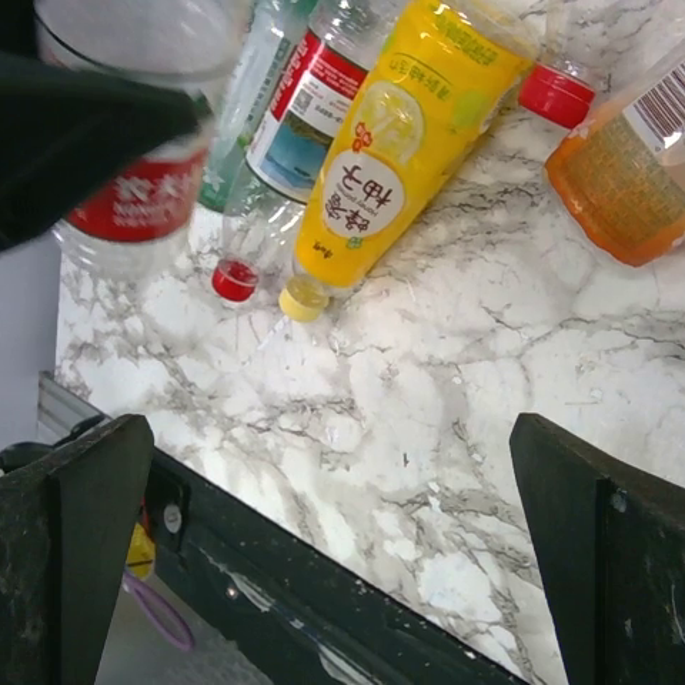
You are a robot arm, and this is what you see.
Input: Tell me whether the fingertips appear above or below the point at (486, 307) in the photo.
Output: below
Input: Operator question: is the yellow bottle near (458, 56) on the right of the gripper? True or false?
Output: true
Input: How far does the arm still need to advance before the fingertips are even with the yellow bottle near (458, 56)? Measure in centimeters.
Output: 20.2 cm
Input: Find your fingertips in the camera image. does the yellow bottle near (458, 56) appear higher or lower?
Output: higher
